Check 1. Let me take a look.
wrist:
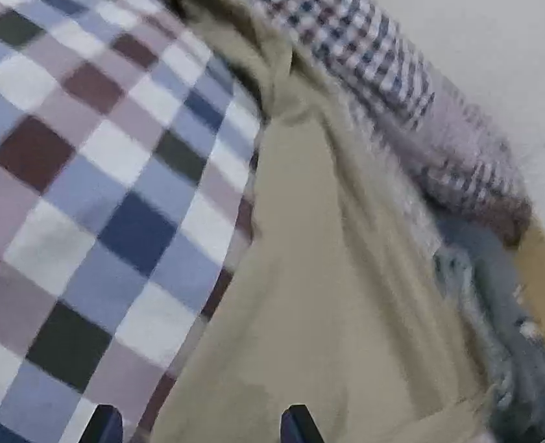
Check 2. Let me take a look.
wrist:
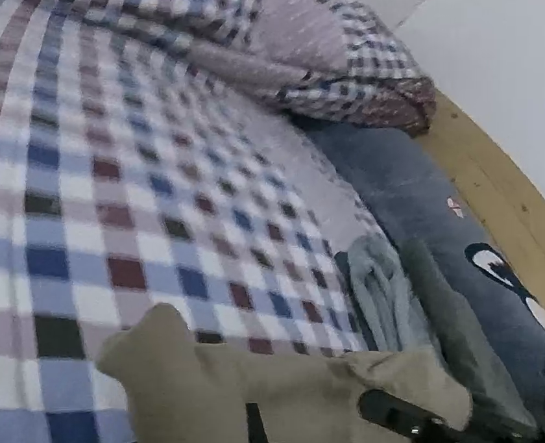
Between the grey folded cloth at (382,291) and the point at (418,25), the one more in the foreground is the grey folded cloth at (382,291).
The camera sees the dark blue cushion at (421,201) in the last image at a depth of 86 cm.
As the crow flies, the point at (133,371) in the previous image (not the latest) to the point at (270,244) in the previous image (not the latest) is 10 cm.
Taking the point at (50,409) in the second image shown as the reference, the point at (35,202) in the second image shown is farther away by 8 cm.
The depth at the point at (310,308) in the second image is 37 cm.
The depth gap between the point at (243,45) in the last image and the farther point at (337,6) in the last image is 18 cm.
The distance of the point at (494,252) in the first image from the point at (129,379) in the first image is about 132 cm.
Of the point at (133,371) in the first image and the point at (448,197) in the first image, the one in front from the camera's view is the point at (133,371) in the first image.
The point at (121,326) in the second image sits 19 cm from the camera.
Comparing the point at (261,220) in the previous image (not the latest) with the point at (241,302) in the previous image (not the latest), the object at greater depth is the point at (261,220) in the previous image (not the latest).
